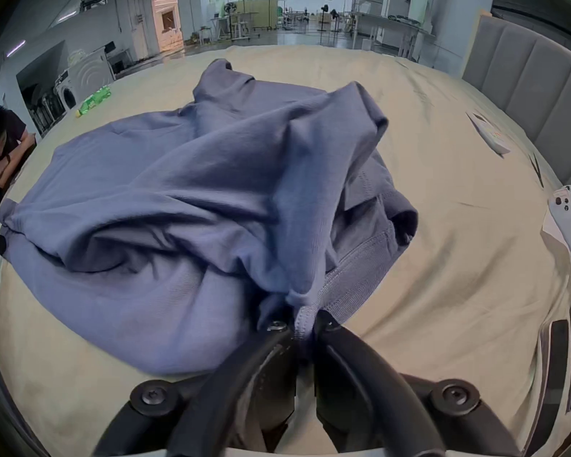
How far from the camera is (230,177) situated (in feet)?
0.421

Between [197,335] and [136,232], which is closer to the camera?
[197,335]

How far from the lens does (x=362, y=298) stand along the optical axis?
0.361ft

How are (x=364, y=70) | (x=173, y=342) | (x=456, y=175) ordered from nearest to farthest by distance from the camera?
(x=173, y=342)
(x=456, y=175)
(x=364, y=70)

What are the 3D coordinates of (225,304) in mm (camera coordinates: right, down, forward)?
(-35, 43, 110)

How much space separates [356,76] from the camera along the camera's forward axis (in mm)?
315

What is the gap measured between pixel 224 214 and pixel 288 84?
23.6 centimetres

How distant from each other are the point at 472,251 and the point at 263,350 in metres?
0.168

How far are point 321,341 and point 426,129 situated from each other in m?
0.284

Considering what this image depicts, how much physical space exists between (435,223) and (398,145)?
4.02 inches

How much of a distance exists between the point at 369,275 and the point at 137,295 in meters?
0.150

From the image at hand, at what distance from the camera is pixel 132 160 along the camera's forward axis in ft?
0.631

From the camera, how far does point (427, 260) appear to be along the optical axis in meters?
0.119

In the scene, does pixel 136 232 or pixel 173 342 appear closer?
pixel 173 342

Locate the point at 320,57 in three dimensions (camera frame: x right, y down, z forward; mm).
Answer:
(81, -449, 411)

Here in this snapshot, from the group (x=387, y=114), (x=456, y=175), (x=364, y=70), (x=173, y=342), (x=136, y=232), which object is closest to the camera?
(x=173, y=342)

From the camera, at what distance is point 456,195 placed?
0.490 feet

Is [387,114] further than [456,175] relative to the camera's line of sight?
Yes

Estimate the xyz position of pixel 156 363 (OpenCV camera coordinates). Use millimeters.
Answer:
(-78, 78, 89)

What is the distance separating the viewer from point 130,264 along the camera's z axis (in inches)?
4.83

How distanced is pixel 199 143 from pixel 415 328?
18.3 cm

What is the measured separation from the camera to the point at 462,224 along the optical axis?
0.435 ft

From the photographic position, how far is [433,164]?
0.172 m
